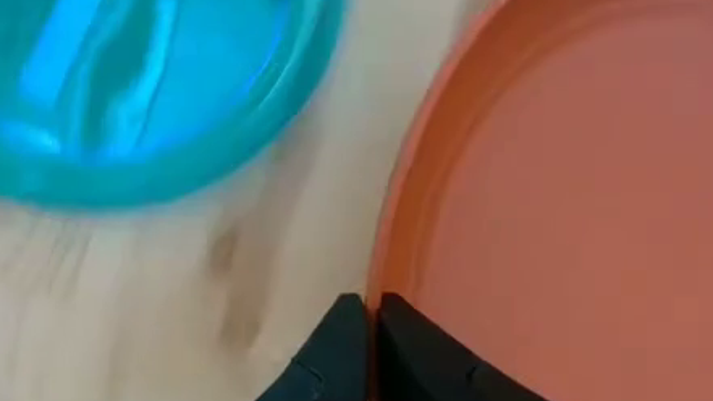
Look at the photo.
pixel 576,385 observed depth = 13.2 centimeters
which farther pixel 320,70 vs pixel 670,151 = pixel 320,70
proximity winner pixel 223,324 vs pixel 361,303 = pixel 361,303
farther from viewpoint pixel 489,122 vs pixel 267,63 = pixel 267,63
